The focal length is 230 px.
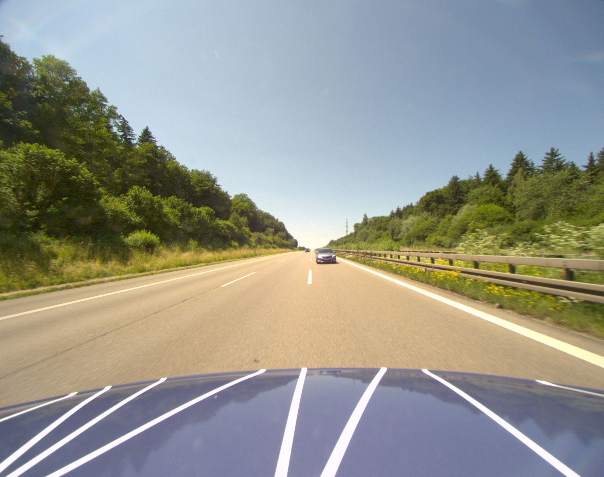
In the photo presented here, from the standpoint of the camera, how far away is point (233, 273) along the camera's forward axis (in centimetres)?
1655

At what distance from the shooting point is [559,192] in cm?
4323

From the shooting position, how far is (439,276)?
8141 mm

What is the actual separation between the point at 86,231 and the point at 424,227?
79677mm

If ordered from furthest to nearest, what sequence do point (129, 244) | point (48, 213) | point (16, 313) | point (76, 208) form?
point (129, 244)
point (76, 208)
point (48, 213)
point (16, 313)

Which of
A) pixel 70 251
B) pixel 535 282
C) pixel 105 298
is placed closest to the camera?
pixel 535 282

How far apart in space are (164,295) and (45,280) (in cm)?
824

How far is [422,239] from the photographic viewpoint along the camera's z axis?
75.5 metres

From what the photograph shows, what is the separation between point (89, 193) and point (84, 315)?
1755 centimetres

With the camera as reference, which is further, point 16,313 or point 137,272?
point 137,272

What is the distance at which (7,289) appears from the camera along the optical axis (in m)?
10.3

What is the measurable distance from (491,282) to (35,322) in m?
11.9

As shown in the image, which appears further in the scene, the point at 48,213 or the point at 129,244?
the point at 129,244

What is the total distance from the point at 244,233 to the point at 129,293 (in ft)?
177

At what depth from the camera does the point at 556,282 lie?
5403 mm

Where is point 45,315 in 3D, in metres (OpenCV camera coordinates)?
(-7.24, 2.18, 6.57)

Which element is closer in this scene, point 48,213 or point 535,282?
point 535,282

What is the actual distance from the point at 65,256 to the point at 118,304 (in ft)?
38.0

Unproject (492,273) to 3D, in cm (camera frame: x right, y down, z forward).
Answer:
(622, 116, 757)

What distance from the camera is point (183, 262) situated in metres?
24.7

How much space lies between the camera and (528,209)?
45.7 meters

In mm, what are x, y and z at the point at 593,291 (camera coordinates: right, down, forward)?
(6287, 1142, 4940)

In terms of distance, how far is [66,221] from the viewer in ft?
63.2
